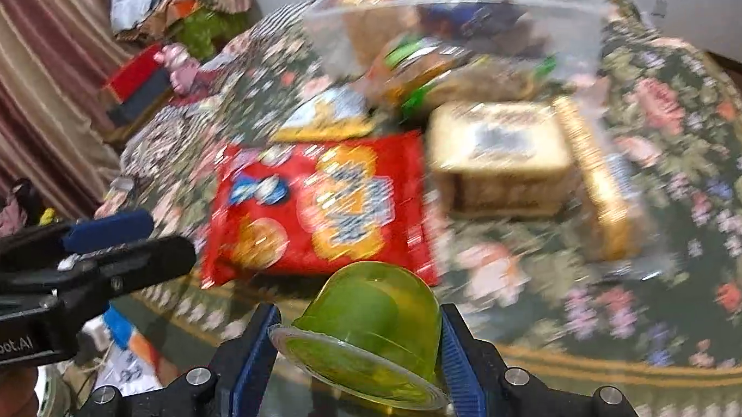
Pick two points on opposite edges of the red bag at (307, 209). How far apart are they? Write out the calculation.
Physical size ≈ 11.1 cm
Edges: (213, 211), (421, 207)
Size in pixels = √((421 - 213)² + (211 - 207)²) = 208 px
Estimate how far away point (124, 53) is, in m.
1.312
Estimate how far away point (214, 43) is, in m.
1.172
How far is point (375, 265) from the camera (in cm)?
10.7
